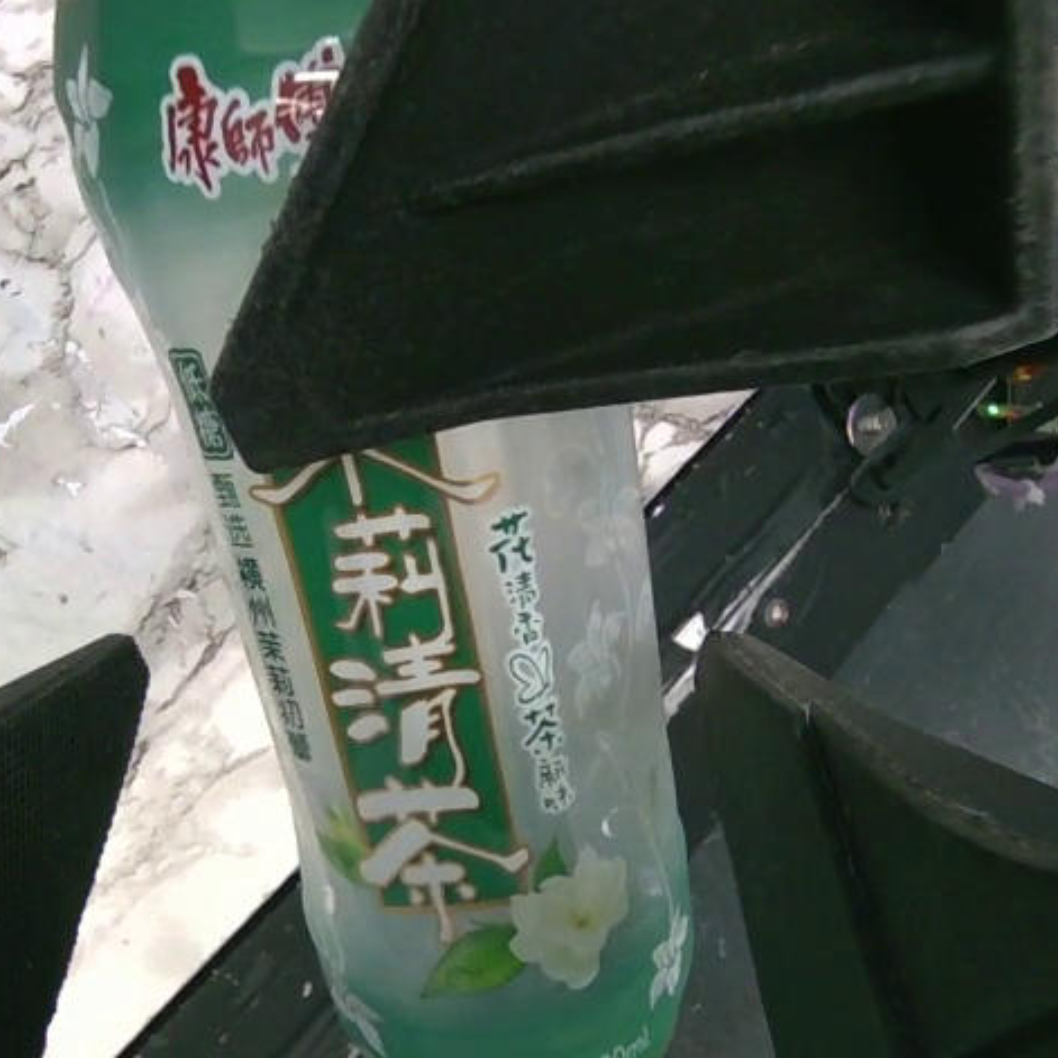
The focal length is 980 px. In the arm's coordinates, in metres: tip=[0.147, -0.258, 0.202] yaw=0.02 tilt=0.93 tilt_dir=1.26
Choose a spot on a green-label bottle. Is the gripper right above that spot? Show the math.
Green-label bottle: at (439, 553)
Where the gripper would land: (417, 652)
Gap right in the image ≈ -0.009 m, ignoring height (the point only appears right of the landing spot because of the viewpoint)
Gap up in the image ≈ 0.016 m
Image right, in the arm's axes = (cos(yaw), sin(yaw)) = (cos(0.02), sin(0.02)) = (1.000, 0.020)
Image up, in the arm's axes = (-sin(yaw), cos(yaw)) = (-0.020, 1.000)
Move = gap right * image right + gap up * image up = -0.009 * (1.000, 0.020) + 0.016 * (-0.020, 1.000) = (-0.009, 0.016) m
Goal = tip + move = (0.147, -0.258) + (-0.009, 0.016) = (0.138, -0.242) m
Length of the move = sqrt((-0.009)^2 + 0.016^2) = 0.018 m
Lined up (within 0.02 m)? 0.018 < 0.02, so yes
